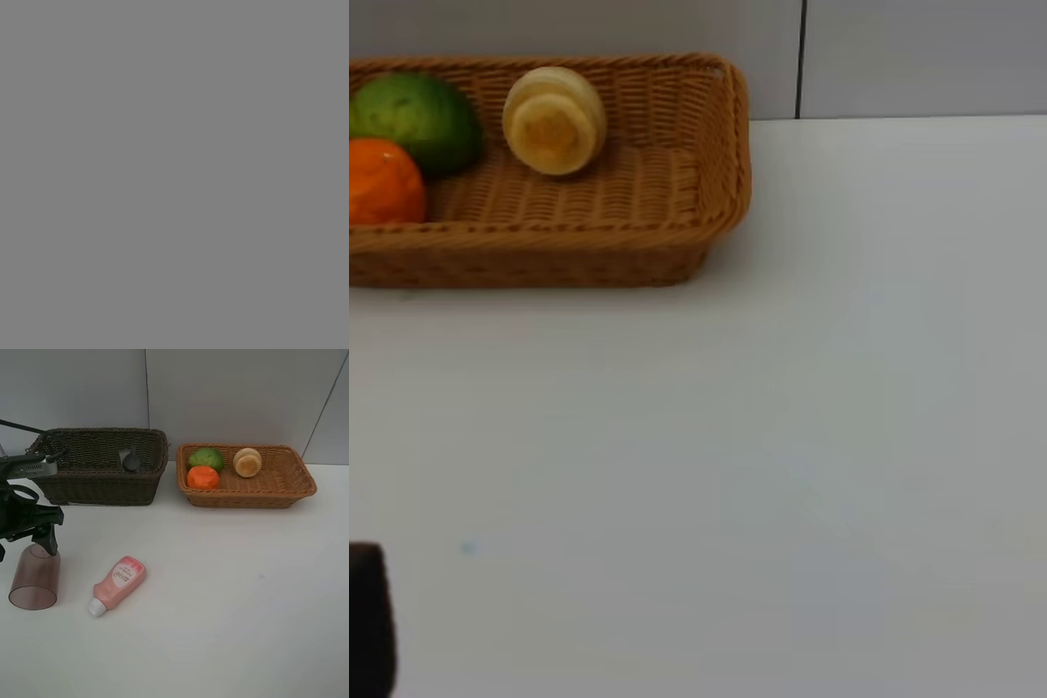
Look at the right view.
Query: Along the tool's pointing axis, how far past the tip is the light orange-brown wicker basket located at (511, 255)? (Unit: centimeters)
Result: 39.6 cm forward.
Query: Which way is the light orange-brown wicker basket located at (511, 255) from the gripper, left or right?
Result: Should be left.
